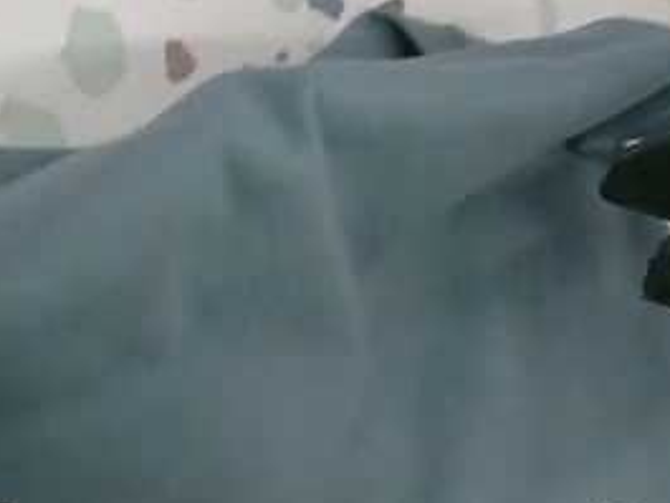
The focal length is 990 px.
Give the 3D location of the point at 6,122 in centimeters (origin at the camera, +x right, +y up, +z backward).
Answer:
(-6.7, 2.6, -20.5)

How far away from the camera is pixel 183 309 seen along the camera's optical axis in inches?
6.81

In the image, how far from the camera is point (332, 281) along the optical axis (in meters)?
0.205

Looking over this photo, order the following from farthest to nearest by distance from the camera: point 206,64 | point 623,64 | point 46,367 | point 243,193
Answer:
point 623,64
point 206,64
point 243,193
point 46,367

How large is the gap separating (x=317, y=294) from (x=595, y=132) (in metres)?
0.123

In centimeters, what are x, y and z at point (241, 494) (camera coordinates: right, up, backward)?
(-1.8, -4.7, -18.8)

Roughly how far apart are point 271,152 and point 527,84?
0.293ft

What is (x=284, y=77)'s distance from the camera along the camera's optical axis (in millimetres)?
190

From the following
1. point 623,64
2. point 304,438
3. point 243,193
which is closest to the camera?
point 243,193

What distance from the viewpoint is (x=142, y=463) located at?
0.562 ft

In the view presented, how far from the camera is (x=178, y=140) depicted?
0.167 m

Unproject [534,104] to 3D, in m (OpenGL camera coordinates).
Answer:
(0.049, 0.035, -0.245)

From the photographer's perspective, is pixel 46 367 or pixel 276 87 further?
pixel 276 87

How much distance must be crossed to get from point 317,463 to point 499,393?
0.069 meters

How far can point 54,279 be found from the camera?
0.147 metres

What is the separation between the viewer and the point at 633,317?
300mm

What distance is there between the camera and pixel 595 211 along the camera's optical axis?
299 mm

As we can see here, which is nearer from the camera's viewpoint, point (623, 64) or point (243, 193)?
point (243, 193)

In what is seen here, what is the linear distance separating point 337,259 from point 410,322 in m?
0.046

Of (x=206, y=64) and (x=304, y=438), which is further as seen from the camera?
(x=206, y=64)

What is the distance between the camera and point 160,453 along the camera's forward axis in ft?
0.571

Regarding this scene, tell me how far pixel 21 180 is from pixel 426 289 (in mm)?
121

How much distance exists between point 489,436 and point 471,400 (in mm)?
10
